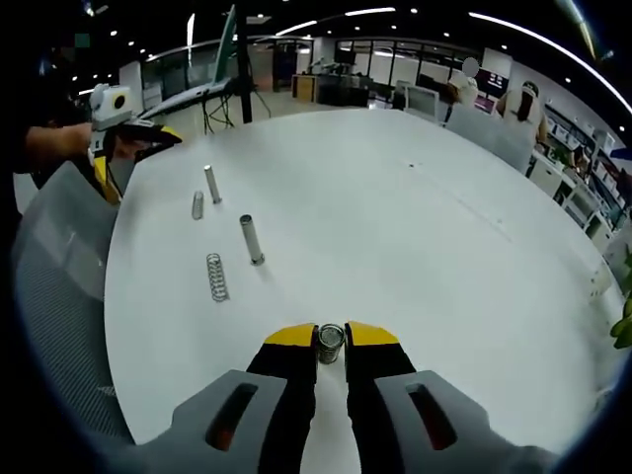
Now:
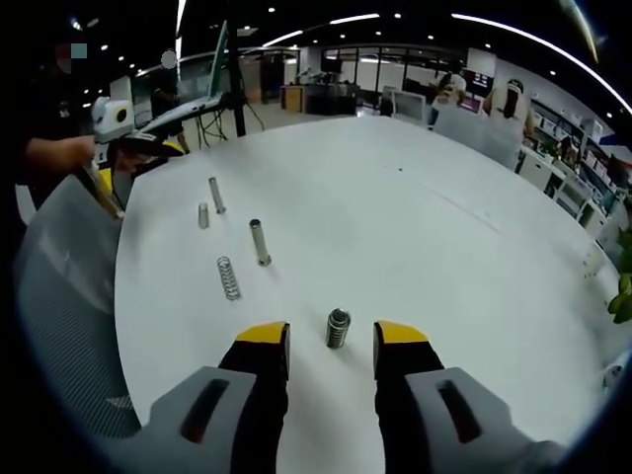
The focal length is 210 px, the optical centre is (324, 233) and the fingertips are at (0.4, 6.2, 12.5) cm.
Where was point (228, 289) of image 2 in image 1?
[215, 289]
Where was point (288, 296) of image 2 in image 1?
[280, 298]
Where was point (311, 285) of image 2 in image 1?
[306, 289]
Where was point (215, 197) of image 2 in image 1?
[211, 187]
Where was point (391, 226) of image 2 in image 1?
[397, 228]
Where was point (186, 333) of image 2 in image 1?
[171, 333]
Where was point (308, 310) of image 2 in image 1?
[299, 314]
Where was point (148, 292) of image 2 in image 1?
[137, 286]
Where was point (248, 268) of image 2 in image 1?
[238, 267]
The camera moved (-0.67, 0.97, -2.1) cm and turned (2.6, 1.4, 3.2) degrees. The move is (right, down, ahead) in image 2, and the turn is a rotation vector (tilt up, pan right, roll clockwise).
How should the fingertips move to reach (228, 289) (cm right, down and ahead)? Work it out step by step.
Match in image 1: (215, 289)
Lens distortion: too large to triangulate
Depth: about 20.0 cm
Right of the camera: about -10.2 cm
Down from the camera: about 6.0 cm
Offset = (right, down, depth) - fingertips = (-10.2, 6.0, 20.0) - (0.4, 6.2, 12.5) = (-10.6, -0.2, 7.5) cm
Between the fingers? no
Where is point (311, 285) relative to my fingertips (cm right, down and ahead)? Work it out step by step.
Match in image 1: (306, 289)
Lens distortion: small
Corrected for the turn = (306, 289) rotated by (-2.6, -1.4, -3.2) degrees = (304, 301)
Shift in y = 301 - 285 = 16 px
Pixels from centre = 301 - 233 = 68 px
Depth = (focal length * move down - pixels from centre * move ahead) / shift = (210 * 0.97 - 68 * (-2.1)) / 16 = (203.7 - (-142.8)) / 16 = 346.5 / 16 = 21.7 cm
Right of the camera: about -1.4 cm
Down from the camera: about 5.6 cm
Offset = (right, down, depth) - fingertips = (-1.4, 5.6, 21.7) - (0.4, 6.2, 12.5) = (-1.8, -0.6, 9.2) cm
Between the fingers? no
